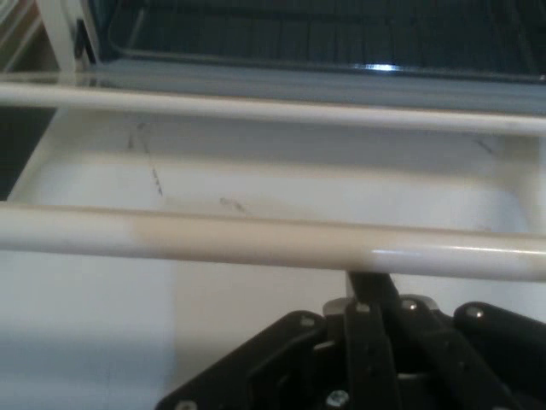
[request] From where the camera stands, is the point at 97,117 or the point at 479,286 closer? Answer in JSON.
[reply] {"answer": "point at 479,286"}
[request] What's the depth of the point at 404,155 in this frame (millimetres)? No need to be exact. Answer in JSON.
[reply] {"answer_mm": 421}
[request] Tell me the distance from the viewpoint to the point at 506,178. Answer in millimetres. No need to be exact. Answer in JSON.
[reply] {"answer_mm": 410}
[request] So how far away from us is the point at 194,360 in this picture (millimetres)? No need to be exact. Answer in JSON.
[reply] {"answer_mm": 317}
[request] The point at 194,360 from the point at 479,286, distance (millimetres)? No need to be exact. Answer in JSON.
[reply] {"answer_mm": 197}
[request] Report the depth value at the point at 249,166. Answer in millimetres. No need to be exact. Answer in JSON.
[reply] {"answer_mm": 407}
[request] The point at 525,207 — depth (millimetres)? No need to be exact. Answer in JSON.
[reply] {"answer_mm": 393}
